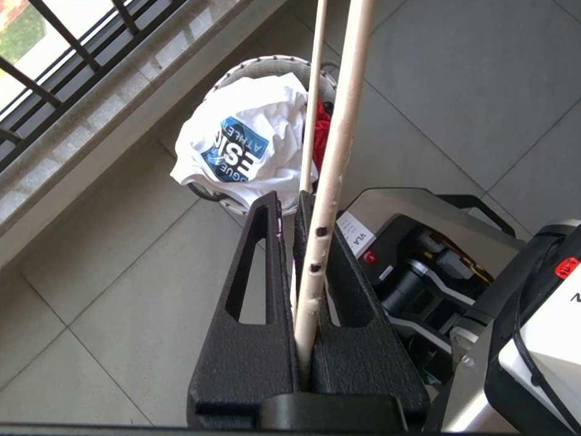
In camera coordinates, the surface at <485, 193> has a depth of 127.6 cm.
The estimated depth of the garment at <245, 145> from the camera is 82.5 cm.
Between the surface at <476, 104> and the surface at <81, 158>, the one that comes first in depth is the surface at <81, 158>.
Taking depth into account, the garment at <245, 145> and the surface at <476, 104> are 83.3 cm apart.
The distance from the surface at <81, 158> to the surface at <67, 339> is 56.9 cm.
